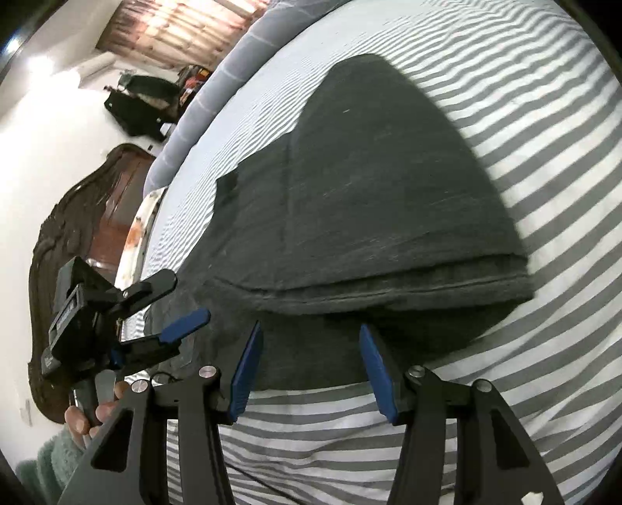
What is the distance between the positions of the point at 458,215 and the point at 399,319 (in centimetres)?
5.7

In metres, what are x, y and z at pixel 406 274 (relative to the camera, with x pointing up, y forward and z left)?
(-0.004, 0.100, -0.043)

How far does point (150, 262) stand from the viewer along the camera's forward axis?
2.243 ft

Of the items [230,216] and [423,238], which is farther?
[230,216]

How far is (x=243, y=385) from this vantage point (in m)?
0.077

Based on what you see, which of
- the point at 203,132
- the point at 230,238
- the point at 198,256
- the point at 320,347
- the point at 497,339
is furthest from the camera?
the point at 203,132

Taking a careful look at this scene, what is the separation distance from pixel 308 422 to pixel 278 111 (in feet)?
1.295

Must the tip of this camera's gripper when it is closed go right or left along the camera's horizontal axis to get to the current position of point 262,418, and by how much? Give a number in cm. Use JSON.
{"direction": "left", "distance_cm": 3.9}

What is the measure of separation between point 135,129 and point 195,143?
149.6 cm

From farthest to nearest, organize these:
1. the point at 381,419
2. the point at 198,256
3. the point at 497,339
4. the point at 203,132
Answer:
the point at 203,132
the point at 198,256
the point at 381,419
the point at 497,339

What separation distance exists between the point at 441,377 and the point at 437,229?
68mm

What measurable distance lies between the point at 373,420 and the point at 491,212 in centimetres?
12.0

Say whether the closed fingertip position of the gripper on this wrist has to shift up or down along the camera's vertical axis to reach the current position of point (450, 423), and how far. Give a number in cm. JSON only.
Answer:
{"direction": "down", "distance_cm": 3.6}

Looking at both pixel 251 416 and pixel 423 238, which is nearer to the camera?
pixel 423 238

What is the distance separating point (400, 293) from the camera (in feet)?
0.326

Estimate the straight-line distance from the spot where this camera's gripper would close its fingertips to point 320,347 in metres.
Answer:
0.021

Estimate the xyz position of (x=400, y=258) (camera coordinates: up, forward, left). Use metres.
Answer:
(0.003, 0.101, -0.041)

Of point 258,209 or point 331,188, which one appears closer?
point 331,188

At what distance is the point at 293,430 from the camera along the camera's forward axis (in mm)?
139

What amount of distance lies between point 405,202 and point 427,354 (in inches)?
3.01

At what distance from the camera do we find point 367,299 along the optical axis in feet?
0.359

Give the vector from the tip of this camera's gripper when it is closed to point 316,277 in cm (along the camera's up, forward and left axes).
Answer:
(2.9, 0.2, -0.3)

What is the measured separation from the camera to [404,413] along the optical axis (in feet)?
0.198

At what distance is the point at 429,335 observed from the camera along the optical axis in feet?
0.326

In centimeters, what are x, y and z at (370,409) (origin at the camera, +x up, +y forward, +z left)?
(-7.9, 11.0, -3.4)

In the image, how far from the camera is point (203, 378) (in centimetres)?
7.1

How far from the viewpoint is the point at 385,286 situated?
0.105 meters
